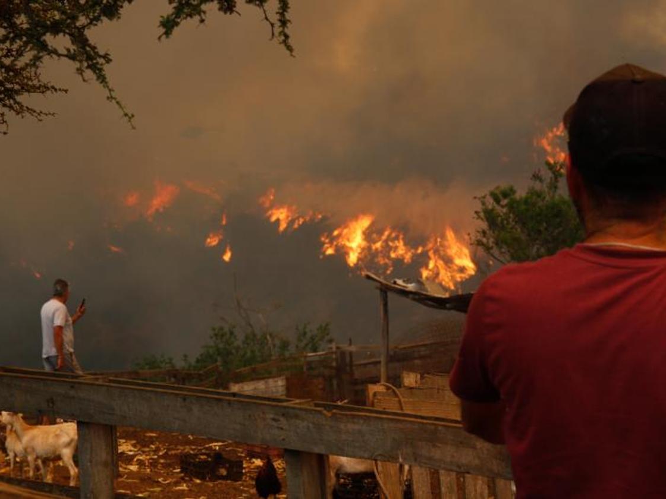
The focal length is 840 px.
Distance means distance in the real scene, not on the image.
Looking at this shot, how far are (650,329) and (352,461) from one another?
276 inches

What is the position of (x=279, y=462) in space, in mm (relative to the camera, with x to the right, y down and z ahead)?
(-732, 2929, 11589)

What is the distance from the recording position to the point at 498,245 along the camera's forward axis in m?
31.1

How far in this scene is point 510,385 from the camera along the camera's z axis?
172 cm

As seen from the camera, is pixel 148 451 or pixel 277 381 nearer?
pixel 148 451

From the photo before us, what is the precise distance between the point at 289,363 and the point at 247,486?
8452mm

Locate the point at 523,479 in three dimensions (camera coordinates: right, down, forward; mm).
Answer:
(389, 470, 1724)

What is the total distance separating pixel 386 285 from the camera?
15.4 metres

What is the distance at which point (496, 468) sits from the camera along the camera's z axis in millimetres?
3414

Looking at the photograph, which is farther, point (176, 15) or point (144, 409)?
point (176, 15)

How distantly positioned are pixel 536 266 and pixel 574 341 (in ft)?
0.60

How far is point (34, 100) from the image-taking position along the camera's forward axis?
72026 millimetres

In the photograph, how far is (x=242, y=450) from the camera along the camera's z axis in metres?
12.5

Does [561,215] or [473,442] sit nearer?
[473,442]

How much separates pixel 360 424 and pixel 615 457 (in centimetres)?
216

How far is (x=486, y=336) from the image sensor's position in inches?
68.6

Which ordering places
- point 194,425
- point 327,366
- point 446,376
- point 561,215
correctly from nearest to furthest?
point 194,425 < point 446,376 < point 327,366 < point 561,215

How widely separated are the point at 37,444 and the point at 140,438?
12.6 ft

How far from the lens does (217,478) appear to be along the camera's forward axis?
10101mm

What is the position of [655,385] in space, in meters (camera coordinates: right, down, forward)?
(0.60, 0.25, 1.56)

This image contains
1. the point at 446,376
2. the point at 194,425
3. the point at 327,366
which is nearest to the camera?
the point at 194,425

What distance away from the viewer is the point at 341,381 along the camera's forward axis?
60.3 ft

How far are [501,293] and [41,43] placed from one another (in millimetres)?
13476
